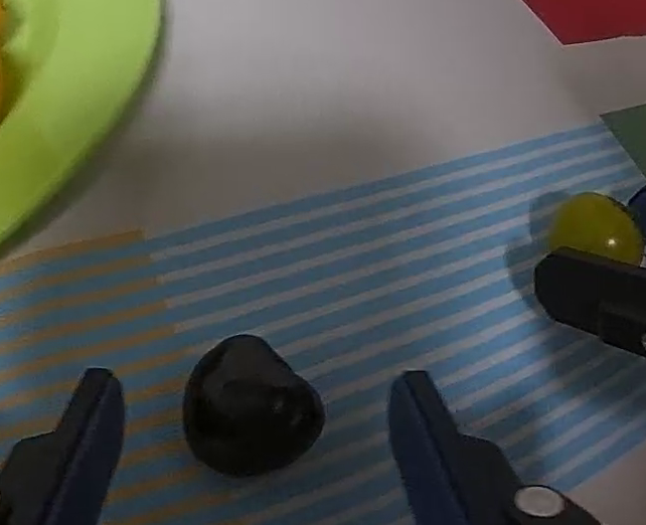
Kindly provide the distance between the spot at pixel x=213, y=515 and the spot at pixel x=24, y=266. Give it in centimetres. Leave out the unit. 7.5
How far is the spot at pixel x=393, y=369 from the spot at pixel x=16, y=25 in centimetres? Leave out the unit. 15.4
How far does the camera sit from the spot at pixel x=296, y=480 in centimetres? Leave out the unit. 12.7
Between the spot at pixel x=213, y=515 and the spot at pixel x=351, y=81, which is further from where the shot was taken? spot at pixel x=351, y=81
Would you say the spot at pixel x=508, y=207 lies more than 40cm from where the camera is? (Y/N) N
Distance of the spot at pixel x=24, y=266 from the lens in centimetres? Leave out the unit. 13.8
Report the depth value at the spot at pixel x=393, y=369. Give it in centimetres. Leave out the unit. 14.4
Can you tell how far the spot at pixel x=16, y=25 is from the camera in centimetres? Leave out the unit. 17.0
